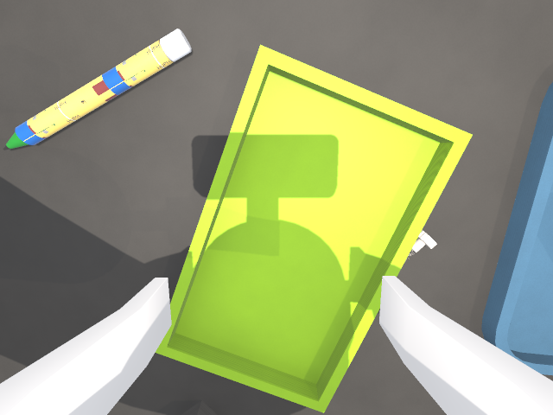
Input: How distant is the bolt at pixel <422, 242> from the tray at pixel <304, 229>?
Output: 7.6cm
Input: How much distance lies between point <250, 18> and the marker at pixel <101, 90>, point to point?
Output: 9.8cm
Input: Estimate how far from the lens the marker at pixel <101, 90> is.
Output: 17.1cm
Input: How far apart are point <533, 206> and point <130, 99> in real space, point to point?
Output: 25.9cm
